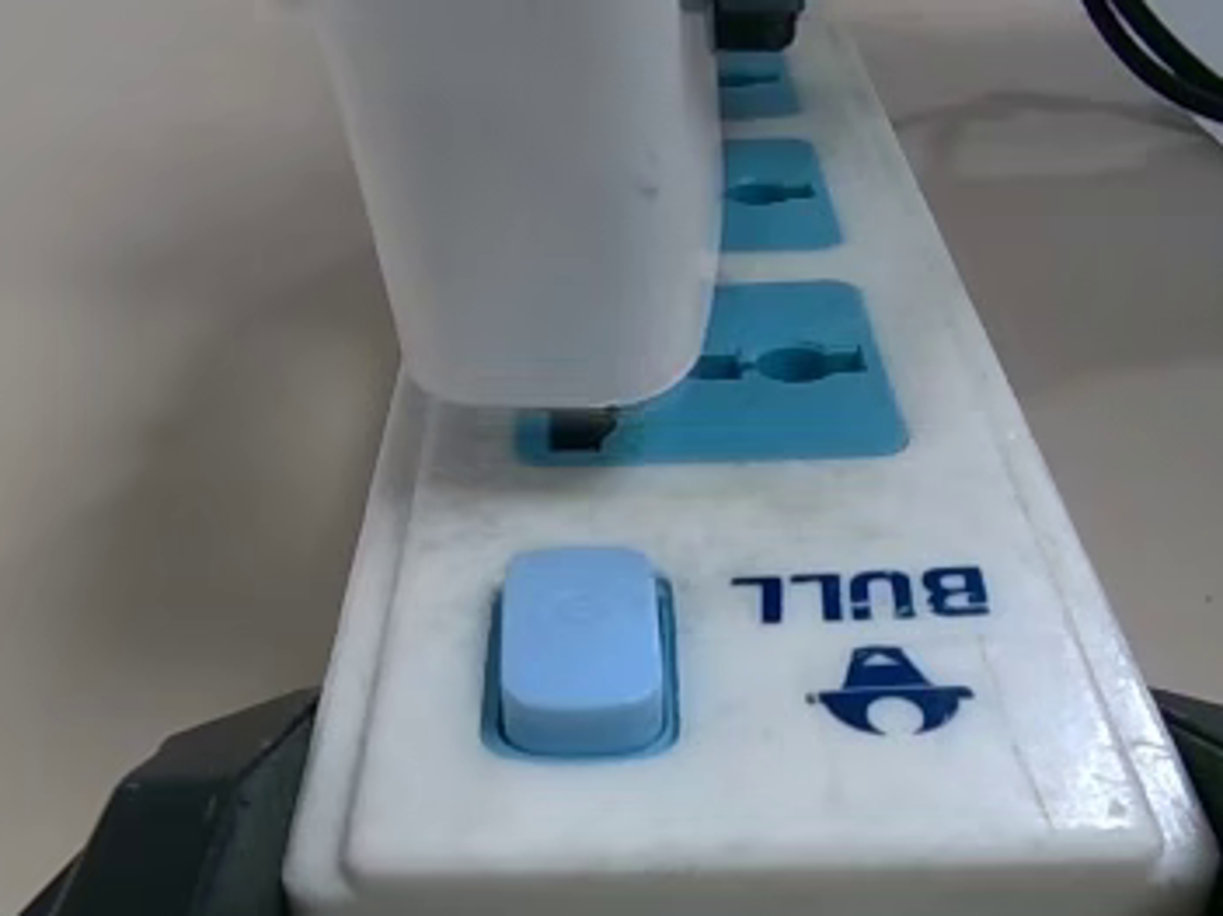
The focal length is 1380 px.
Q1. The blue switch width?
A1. approx. 12 mm

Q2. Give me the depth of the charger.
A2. approx. 84 mm

